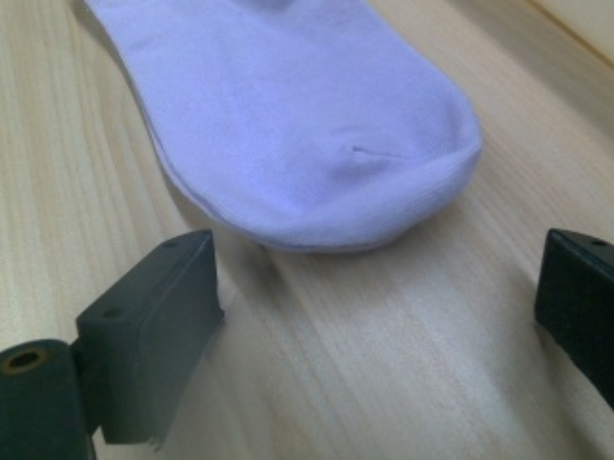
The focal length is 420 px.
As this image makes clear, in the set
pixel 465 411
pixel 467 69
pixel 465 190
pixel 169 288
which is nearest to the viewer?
pixel 169 288

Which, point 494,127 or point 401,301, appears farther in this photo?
point 494,127

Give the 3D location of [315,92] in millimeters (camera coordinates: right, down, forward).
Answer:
(3, -39, 120)

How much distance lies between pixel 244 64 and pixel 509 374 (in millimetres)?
118

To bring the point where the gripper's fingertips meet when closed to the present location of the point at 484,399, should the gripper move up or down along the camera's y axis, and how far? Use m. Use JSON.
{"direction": "down", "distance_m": 0.030}

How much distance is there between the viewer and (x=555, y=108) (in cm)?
13.0

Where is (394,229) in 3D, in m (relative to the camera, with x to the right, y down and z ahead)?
(0.019, 0.000, 0.088)

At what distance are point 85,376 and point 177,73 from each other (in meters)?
0.110

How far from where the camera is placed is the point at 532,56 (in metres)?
0.143

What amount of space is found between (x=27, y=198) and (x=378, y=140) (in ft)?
0.339

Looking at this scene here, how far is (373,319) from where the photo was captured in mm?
102

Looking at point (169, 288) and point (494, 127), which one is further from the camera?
point (494, 127)

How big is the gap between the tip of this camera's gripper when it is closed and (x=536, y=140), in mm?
66

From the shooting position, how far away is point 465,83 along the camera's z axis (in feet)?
0.454

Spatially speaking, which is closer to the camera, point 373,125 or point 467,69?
point 373,125

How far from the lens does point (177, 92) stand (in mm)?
139

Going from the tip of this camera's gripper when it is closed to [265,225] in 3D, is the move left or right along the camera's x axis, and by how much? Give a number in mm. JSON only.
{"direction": "left", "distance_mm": 26}

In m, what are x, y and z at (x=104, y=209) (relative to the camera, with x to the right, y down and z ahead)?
(-0.058, -0.006, 0.124)

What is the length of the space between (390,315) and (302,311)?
2.2cm

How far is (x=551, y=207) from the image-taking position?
0.369 ft

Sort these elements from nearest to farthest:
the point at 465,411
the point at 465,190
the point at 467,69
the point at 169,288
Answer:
the point at 169,288 → the point at 465,411 → the point at 465,190 → the point at 467,69

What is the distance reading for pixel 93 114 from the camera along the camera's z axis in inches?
5.62

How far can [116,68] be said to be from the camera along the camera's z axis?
0.153 meters

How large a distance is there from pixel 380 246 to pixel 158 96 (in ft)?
0.286

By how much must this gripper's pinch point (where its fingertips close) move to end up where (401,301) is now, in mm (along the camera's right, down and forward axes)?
(6, 10, -8)

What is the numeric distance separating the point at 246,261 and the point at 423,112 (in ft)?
0.197

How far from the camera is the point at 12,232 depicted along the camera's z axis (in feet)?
0.402
